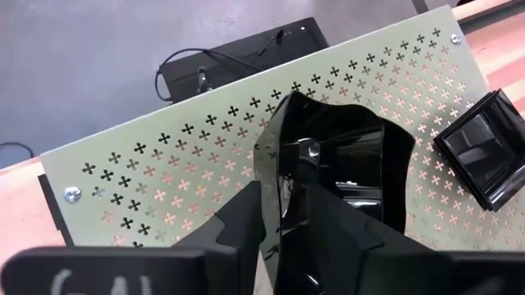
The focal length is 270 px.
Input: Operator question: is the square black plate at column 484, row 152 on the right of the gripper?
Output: yes
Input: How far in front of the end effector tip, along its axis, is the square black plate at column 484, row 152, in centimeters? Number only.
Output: 8.2
